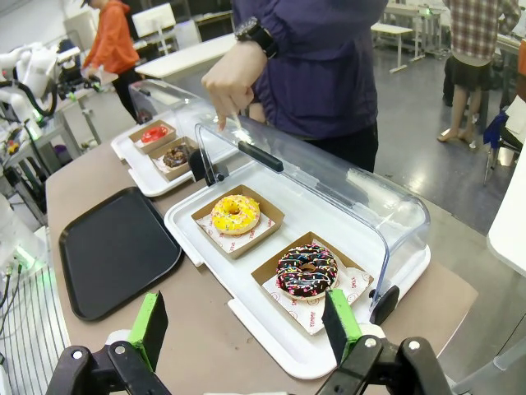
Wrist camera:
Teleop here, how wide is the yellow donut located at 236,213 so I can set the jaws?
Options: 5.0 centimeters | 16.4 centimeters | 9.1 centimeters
9.1 centimeters
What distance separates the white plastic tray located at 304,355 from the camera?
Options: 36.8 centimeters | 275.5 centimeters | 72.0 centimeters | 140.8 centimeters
36.8 centimeters
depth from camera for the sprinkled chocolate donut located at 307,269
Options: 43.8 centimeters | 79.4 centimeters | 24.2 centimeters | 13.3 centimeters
43.8 centimeters
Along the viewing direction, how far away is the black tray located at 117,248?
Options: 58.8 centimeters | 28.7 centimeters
58.8 centimeters
